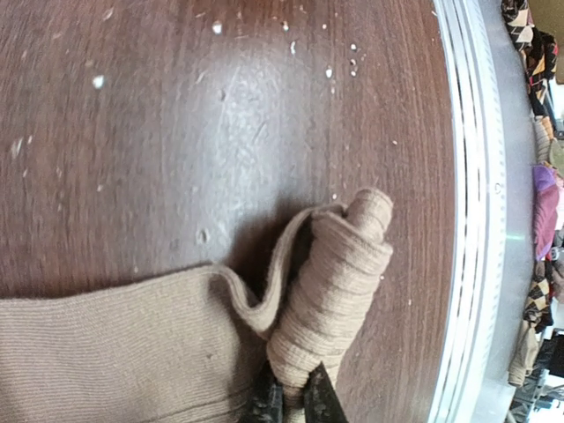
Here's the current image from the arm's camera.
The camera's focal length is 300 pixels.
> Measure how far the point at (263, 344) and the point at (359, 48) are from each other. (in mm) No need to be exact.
129 millimetres
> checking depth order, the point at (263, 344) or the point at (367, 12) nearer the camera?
the point at (263, 344)
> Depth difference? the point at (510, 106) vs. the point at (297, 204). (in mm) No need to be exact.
178 millimetres
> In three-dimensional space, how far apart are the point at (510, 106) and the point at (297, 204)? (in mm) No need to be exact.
352 millimetres
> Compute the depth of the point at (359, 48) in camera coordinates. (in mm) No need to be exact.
119 millimetres
